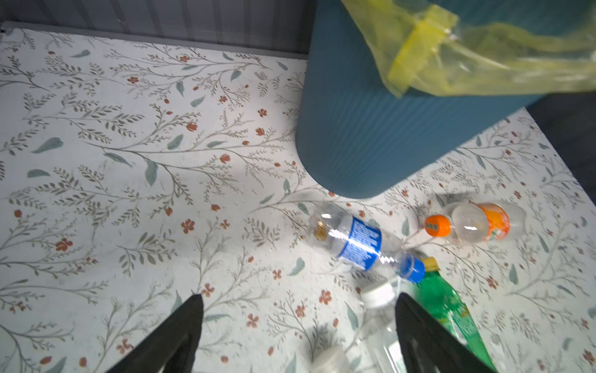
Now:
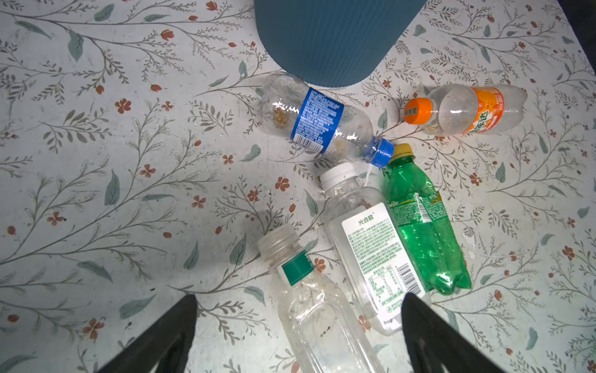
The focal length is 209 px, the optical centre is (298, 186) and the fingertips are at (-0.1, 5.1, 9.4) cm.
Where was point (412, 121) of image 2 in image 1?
[434, 234]
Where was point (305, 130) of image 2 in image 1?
[350, 256]
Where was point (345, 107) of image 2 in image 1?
[382, 234]
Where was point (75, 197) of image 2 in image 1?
[143, 322]
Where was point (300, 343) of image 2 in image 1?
out of view
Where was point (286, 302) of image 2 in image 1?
out of view
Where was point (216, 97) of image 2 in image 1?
[265, 214]
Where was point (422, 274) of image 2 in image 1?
out of view
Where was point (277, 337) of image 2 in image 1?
out of view
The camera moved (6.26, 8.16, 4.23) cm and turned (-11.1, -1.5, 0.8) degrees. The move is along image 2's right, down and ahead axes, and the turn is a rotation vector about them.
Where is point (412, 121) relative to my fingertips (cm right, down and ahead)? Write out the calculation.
Same point in image 1: (434, 234)
Lens distortion: small, but non-square pixels can throw off triangulation
Depth ≈ 27.1 cm
Right of the camera ≈ 14.8 cm
Down from the camera ≈ -7.9 cm
Offset = (right, down, depth) − fingertips = (14.8, -7.9, 27.1) − (-0.1, 5.1, 9.4) = (14.9, -13.0, 17.7) cm
Between the fingers? no
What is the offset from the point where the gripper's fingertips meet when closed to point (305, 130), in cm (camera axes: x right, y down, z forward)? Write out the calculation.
Same point in image 1: (350, 256)
Lens distortion: small, but non-square pixels can throw off triangulation
Depth ≈ 21.7 cm
Right of the camera ≈ 0.7 cm
Down from the camera ≈ -5.4 cm
Offset = (right, down, depth) − fingertips = (0.7, -5.4, 21.7) − (-0.1, 5.1, 9.4) = (0.8, -10.5, 12.3) cm
Between the fingers? no
